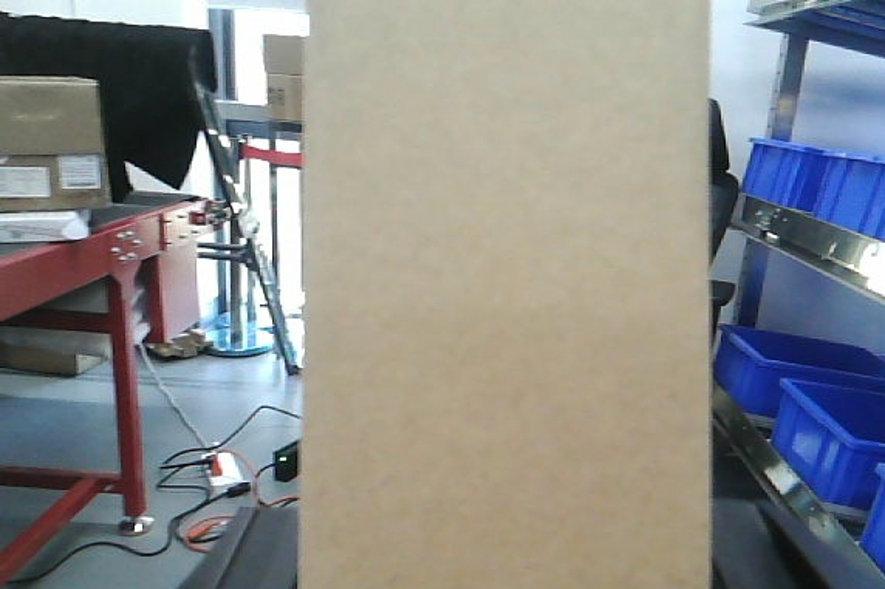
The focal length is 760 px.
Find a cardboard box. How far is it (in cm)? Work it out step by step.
Location: (508, 339)
Edge pixels: (304, 371), (709, 371)
Apparent size = 709 - 304 = 405 px
Real size ~ 4.4 cm
Distance = focal length * real size / apparent size = 760 * 4.4 / 405 = 8.3 cm
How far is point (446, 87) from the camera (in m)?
0.08
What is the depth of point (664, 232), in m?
0.08
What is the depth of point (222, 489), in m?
2.15
